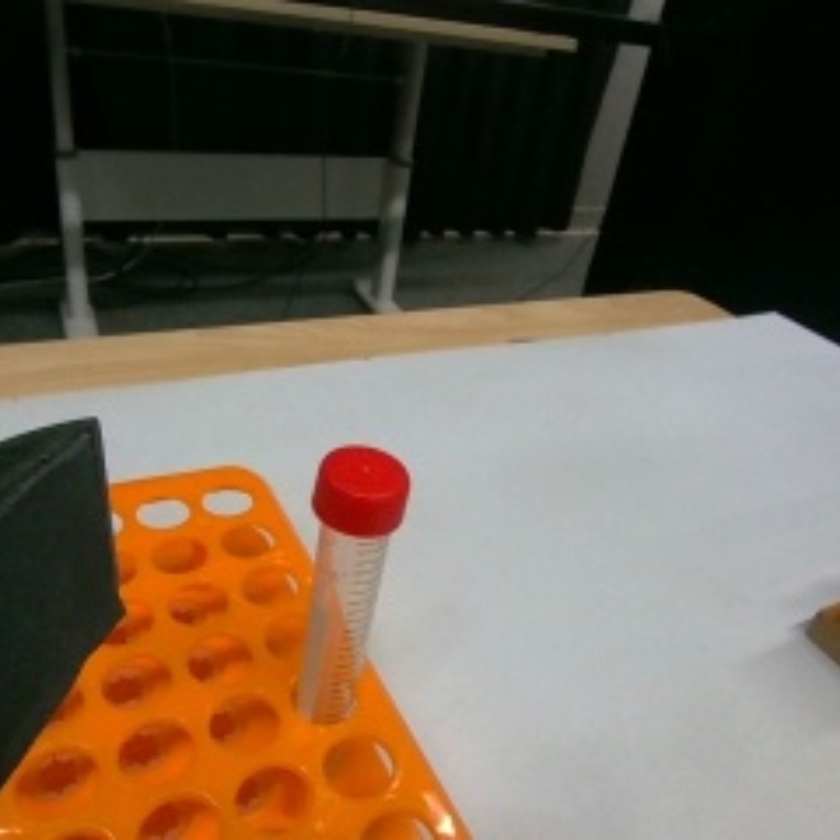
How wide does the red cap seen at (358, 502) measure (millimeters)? 19 millimeters
